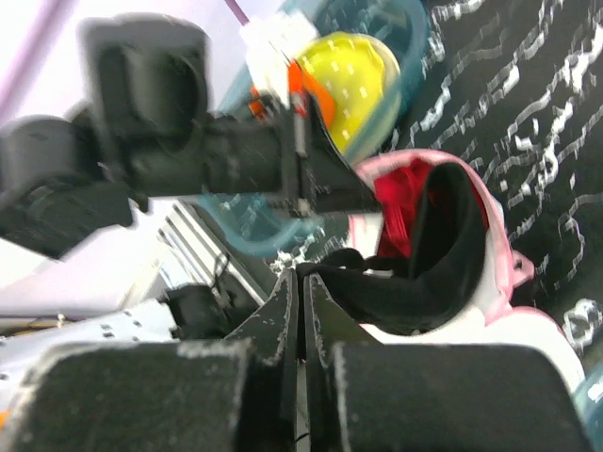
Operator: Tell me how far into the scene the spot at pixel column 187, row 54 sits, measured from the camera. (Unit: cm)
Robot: 20.9 centimeters
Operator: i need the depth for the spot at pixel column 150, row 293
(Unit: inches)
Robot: 27.8 inches
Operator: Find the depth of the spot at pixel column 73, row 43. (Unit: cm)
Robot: 47.8 centimeters
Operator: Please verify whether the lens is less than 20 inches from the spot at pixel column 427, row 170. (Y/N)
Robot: Y
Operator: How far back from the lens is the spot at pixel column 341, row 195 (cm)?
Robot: 31.3 centimeters
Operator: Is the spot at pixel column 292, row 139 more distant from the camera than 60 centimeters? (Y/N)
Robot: N
